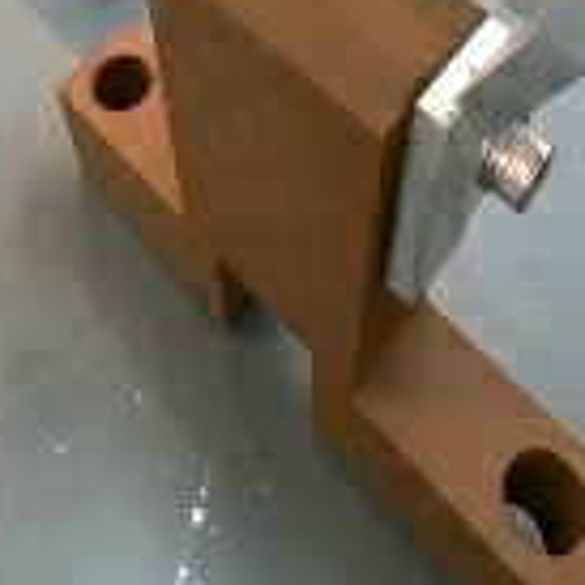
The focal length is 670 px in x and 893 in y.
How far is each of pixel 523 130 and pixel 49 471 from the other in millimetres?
148

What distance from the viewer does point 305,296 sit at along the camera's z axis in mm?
155

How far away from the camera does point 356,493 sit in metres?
0.19

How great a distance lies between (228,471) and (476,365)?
7.4cm

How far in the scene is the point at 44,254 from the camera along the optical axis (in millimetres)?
219

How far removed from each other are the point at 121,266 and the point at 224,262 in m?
0.05

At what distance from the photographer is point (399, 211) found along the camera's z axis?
0.406ft

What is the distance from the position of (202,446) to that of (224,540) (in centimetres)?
2.2

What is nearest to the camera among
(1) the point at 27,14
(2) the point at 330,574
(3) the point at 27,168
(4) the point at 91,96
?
(2) the point at 330,574

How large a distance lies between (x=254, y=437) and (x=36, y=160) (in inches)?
4.35

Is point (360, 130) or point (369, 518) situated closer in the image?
point (360, 130)

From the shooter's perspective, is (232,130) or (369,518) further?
(369,518)

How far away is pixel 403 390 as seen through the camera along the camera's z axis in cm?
16.7

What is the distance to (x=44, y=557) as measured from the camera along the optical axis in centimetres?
18.3

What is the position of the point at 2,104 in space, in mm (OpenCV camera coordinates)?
(-108, -53, 242)

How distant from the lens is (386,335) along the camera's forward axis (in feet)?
0.54

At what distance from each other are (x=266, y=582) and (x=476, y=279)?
0.10 meters

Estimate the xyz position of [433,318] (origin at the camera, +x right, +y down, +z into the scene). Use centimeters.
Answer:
(3.7, 0.5, 17.6)

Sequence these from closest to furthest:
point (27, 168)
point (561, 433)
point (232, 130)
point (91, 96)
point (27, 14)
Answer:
point (232, 130), point (561, 433), point (91, 96), point (27, 168), point (27, 14)

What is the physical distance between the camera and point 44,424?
19.7 centimetres

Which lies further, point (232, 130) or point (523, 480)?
point (523, 480)

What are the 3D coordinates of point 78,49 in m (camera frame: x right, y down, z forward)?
(-0.083, -0.071, 0.254)

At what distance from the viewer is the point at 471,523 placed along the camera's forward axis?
0.502 feet
